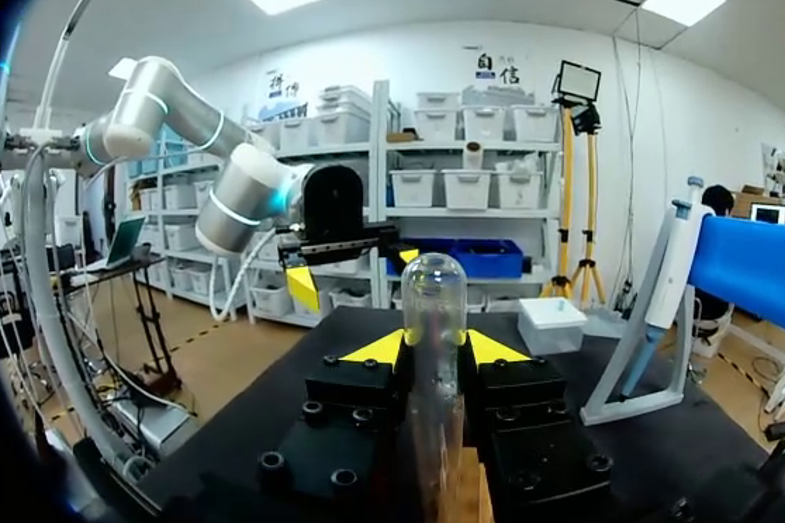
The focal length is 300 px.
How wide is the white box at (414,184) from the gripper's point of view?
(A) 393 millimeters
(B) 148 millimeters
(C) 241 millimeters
(C) 241 millimeters

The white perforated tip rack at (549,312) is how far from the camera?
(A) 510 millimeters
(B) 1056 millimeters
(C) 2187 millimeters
(A) 510 millimeters

